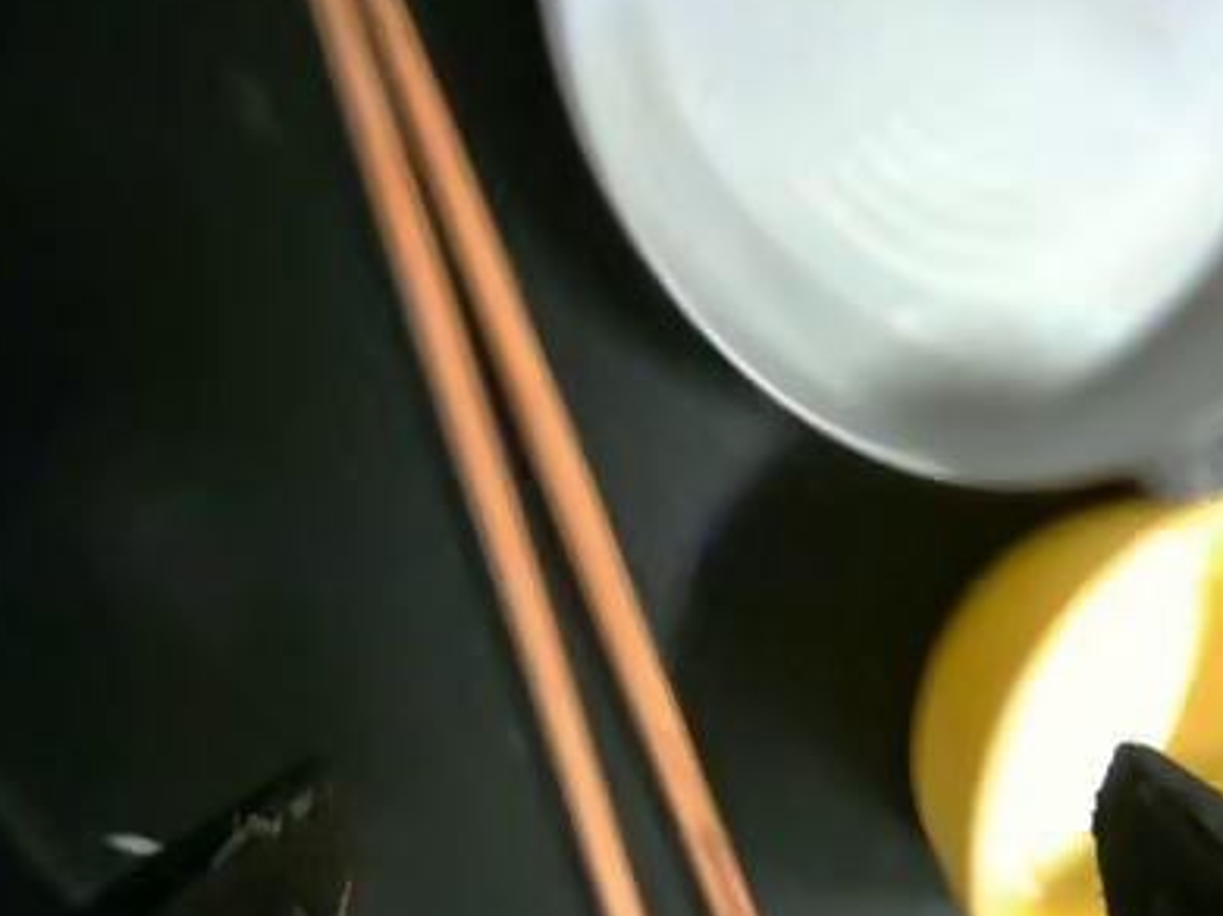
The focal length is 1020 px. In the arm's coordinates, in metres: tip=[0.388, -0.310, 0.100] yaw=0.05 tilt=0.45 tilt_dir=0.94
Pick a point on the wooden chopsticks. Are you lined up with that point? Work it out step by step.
Wooden chopsticks: pixel (506, 516)
Where the gripper would land: (577, 568)
Offset right in the image ≈ -0.012 m
Offset up in the image ≈ 0.011 m
Image right, in the arm's axes = (cos(yaw), sin(yaw)) = (cos(0.05), sin(0.05)) = (0.999, 0.050)
Image up, in the arm's axes = (-sin(yaw), cos(yaw)) = (-0.050, 0.999)
Move = offset right × image right + offset up × image up = -0.012 × (0.999, 0.050) + 0.011 × (-0.050, 0.999) = (-0.013, 0.010) m
Goal = tip + move = (0.388, -0.310) + (-0.013, 0.010) = (0.375, -0.300) m
Distance to move = √((-0.013)² + 0.010²) = 0.016 m
Lined up (within 0.02 m)? 0.016 < 0.02, so yes
